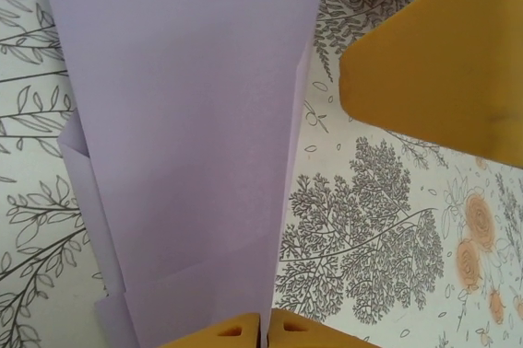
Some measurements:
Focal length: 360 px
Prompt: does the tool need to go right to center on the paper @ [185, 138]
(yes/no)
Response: no

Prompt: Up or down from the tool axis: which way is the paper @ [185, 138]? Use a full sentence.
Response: In the gripper's frame, the vertical direction toward the paper @ [185, 138] is up.

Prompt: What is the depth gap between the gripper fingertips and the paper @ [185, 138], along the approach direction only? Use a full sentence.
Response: Measured along the approach axis, the fingertips are short of the paper @ [185, 138] by 4.1cm.

